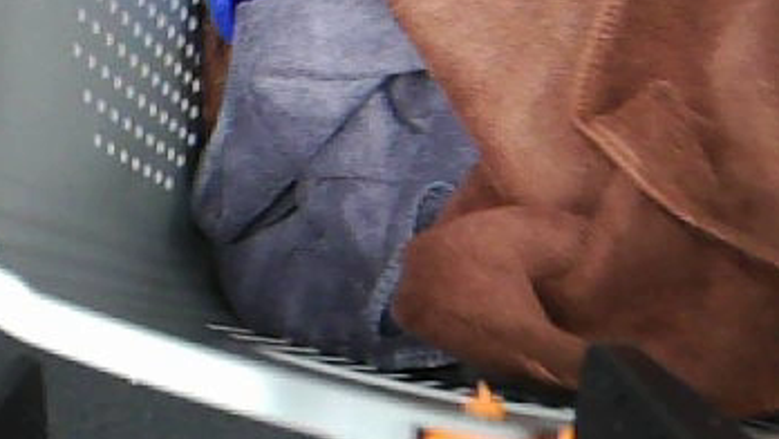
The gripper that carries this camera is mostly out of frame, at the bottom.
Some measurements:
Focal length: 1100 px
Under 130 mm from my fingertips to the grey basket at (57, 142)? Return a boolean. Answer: false
